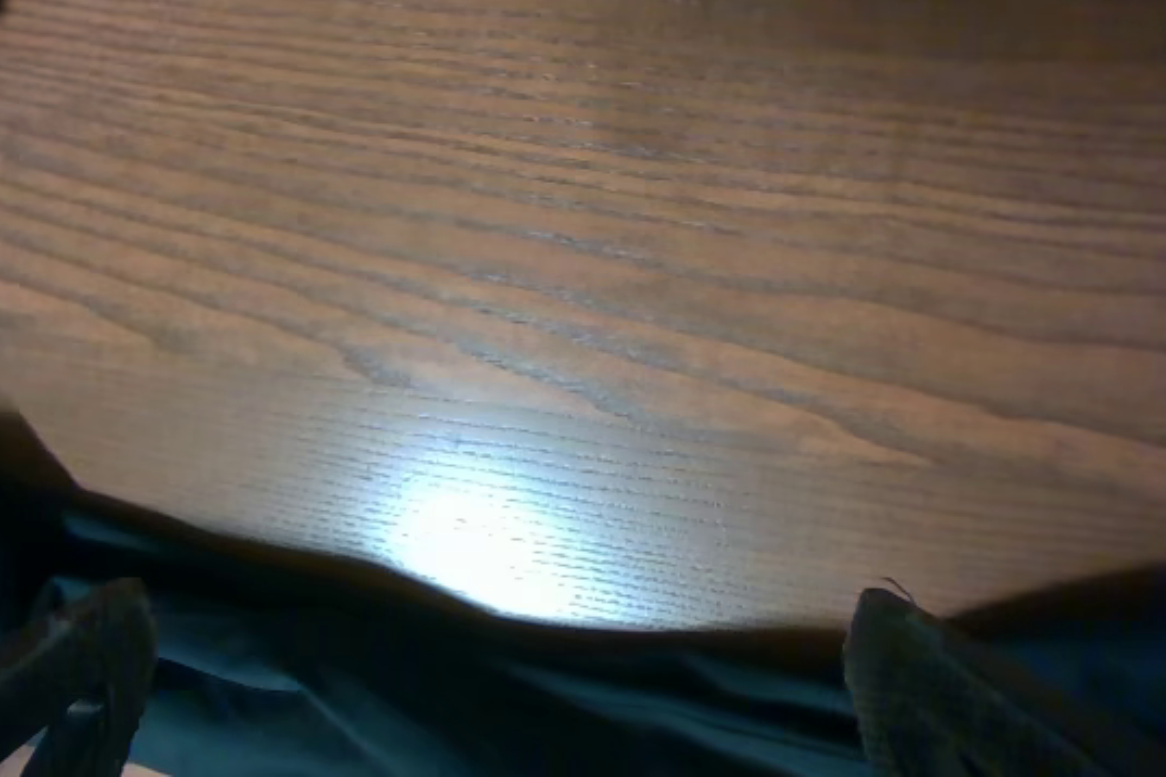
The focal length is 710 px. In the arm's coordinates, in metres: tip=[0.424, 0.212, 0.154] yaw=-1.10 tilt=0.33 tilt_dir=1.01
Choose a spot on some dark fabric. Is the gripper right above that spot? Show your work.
Dark fabric: at (324, 678)
Spot straight below the gripper: (580, 416)
Offset right in the picture ≈ -0.095 m
Offset up in the picture ≈ -0.104 m
Picture right, in the arm's axes = (cos(yaw), sin(yaw)) = (cos(-1.10), sin(-1.10)) = (0.454, -0.891)
Picture up, in the arm's axes = (-sin(yaw), cos(yaw)) = (0.891, 0.454)
Move = offset right · picture right + offset up · picture up = -0.095 · (0.454, -0.891) + (-0.104) · (0.891, 0.454) = (-0.136, 0.037) m
Goal = tip + move = (0.424, 0.212) + (-0.136, 0.037) = (0.288, 0.249) m
Length of the move = √((-0.136)² + 0.037²) = 0.141 m
Lined up (within 0.02 m)? 0.141 ≥ 0.02, so no
